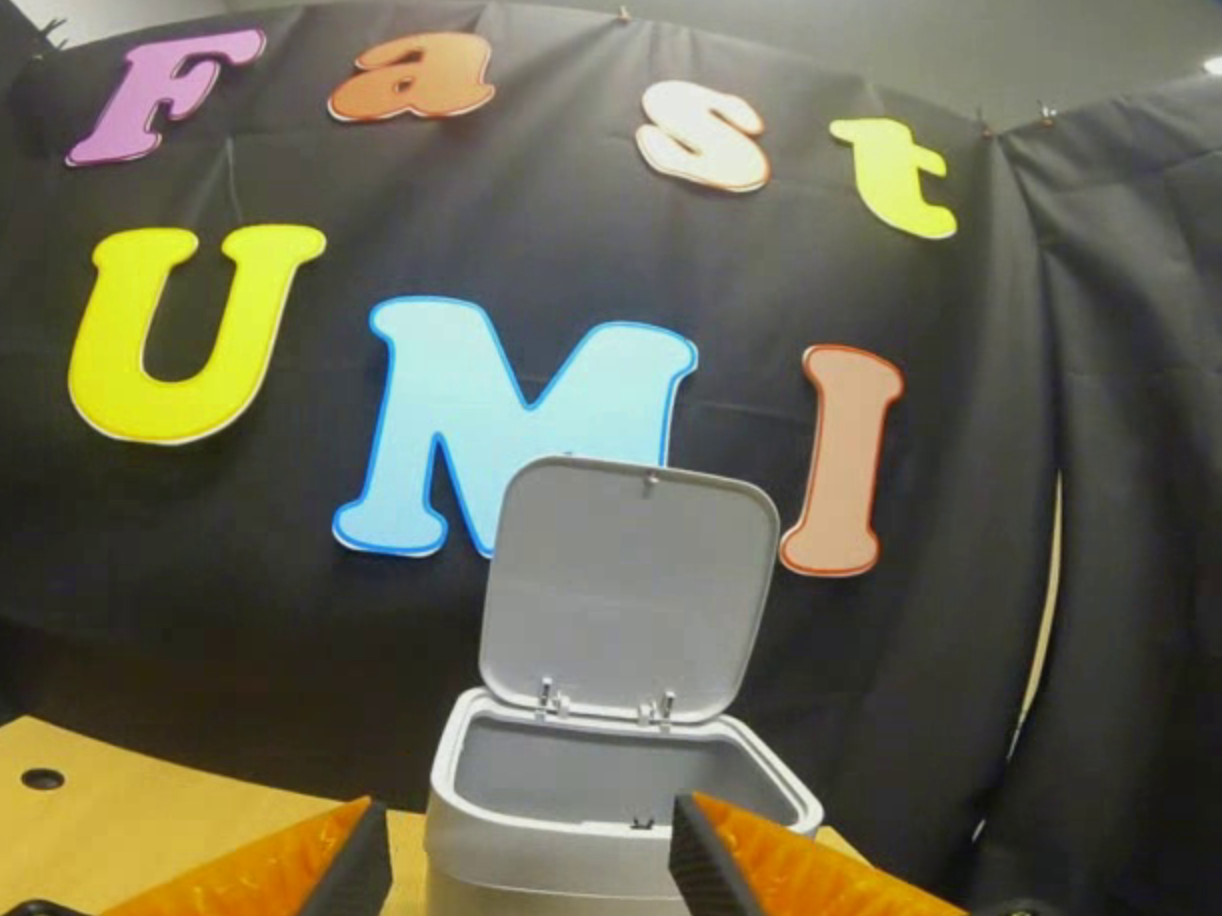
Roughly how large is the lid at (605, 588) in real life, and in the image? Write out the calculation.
True span ≈ 19.1 cm
Edges: (490, 573), (760, 608)
Apparent span = √((760 - 490)² + (608 - 573)²) = 272 px
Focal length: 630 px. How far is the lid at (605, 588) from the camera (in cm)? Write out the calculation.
Distance from the camera = focal length × true span / apparent span = 630 × 19.1 / 272 = 44.2 cm
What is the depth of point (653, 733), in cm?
42.2
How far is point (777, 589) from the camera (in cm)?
68.9
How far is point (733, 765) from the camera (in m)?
0.392
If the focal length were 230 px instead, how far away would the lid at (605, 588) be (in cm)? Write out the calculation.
Distance from the camera = focal length × true span / apparent span = 230 × 19.1 / 272 = 16.2 cm
